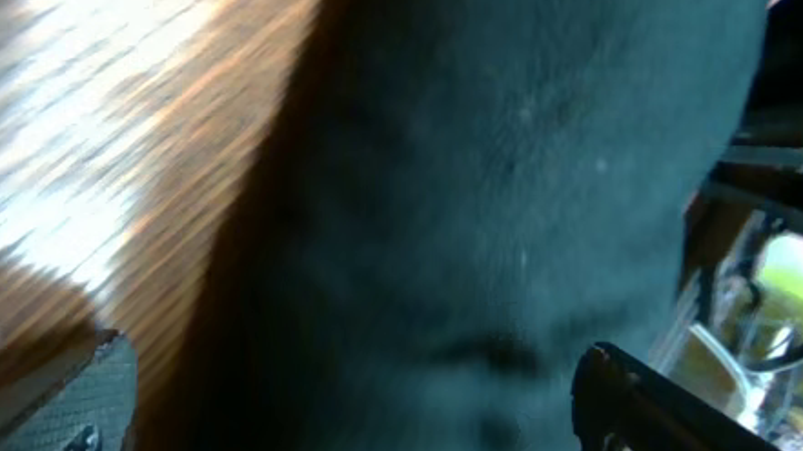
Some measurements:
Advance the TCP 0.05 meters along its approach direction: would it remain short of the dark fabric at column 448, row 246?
no
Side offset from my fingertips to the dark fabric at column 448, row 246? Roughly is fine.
0.02 meters to the right
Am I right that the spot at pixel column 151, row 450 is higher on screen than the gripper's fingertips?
no
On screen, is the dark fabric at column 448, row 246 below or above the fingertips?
above
